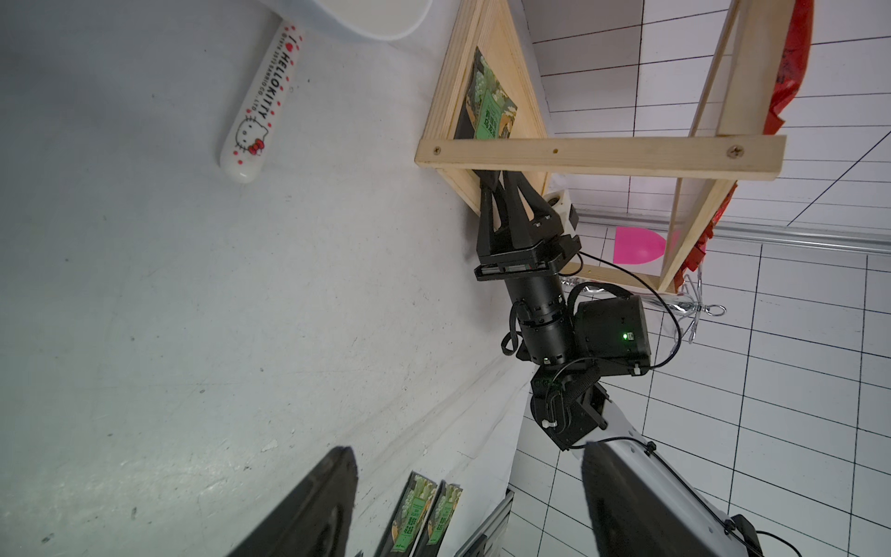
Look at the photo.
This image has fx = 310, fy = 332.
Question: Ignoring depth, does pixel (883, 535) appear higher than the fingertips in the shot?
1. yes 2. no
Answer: 2

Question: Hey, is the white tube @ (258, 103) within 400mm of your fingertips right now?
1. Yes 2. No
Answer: 1

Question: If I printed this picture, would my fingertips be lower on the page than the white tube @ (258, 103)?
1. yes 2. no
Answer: 1

